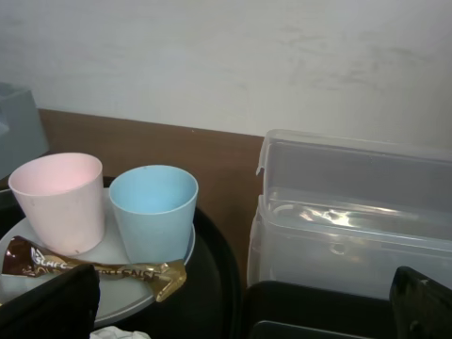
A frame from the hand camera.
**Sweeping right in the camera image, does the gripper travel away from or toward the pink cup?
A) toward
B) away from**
B

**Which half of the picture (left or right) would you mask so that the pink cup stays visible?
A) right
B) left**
A

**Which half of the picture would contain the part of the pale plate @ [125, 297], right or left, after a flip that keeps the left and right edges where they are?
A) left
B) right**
A

